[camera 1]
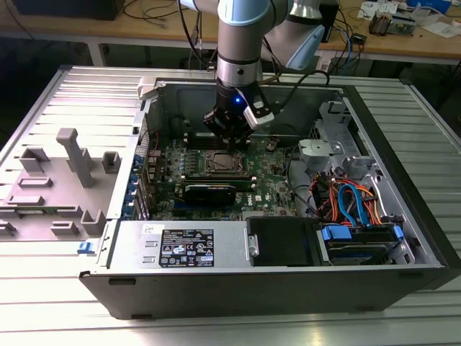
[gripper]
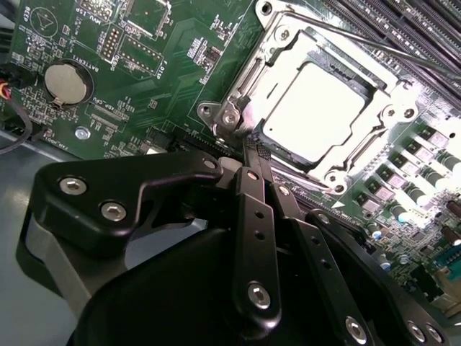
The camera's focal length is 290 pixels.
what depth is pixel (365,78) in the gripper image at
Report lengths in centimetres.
13.7

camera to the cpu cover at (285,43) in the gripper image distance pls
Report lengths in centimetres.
13.0

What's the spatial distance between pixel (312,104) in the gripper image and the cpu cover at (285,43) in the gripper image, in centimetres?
3.2

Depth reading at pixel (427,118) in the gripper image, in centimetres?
15.5

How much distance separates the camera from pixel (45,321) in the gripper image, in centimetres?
23.7

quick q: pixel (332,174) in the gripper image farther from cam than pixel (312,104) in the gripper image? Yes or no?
yes

